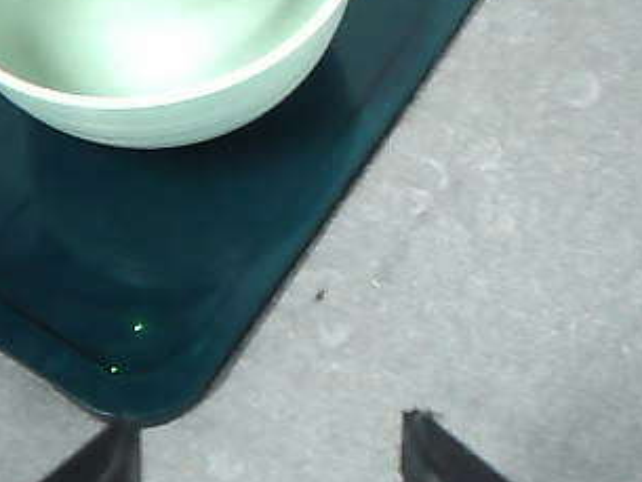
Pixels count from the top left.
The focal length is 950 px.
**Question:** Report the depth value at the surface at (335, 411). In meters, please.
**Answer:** 0.280

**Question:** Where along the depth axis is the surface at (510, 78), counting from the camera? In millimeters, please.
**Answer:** 335

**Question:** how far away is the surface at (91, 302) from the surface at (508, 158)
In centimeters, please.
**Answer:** 14.4

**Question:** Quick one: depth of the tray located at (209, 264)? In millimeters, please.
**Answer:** 298

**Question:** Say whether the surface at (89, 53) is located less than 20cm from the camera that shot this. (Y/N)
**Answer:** N.

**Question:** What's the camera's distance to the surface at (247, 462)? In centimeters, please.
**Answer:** 27.3

